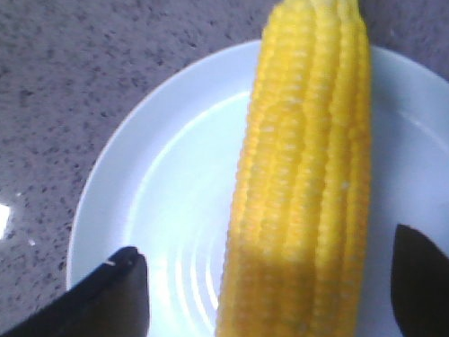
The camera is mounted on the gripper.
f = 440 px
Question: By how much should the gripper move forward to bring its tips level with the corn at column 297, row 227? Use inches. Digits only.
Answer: 0.7

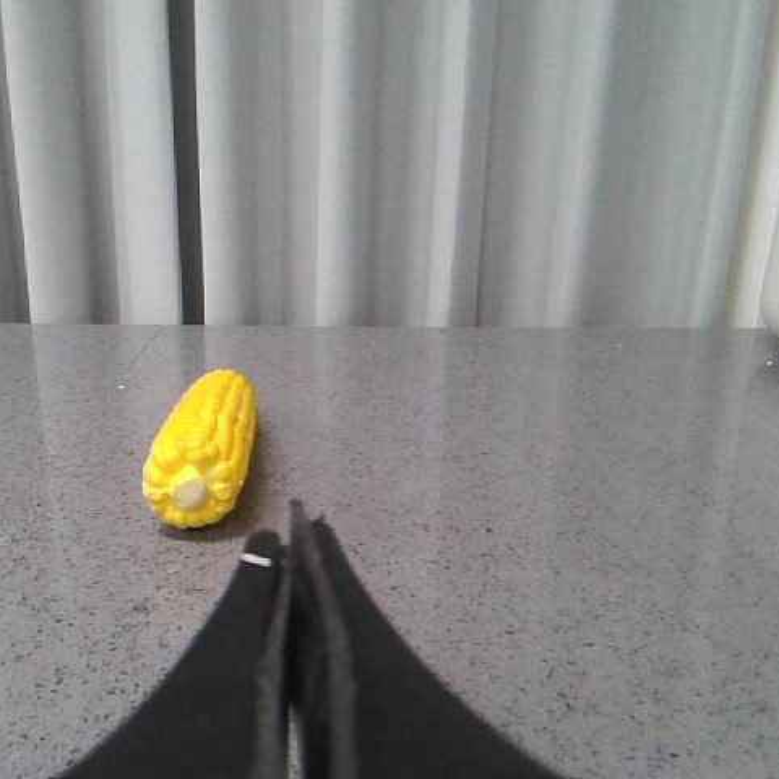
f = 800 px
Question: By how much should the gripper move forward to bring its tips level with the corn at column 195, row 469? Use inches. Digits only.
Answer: 8.8

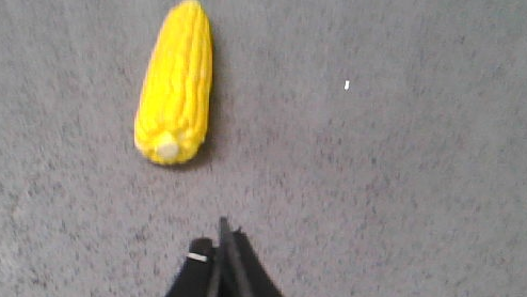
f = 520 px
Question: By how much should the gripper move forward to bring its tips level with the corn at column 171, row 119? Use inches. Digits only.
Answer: 8.5

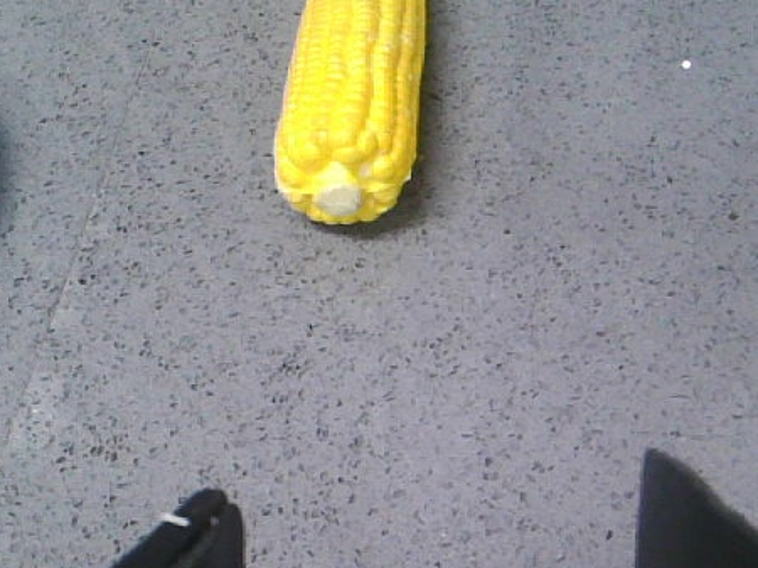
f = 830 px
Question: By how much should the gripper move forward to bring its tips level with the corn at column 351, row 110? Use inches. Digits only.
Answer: 7.0

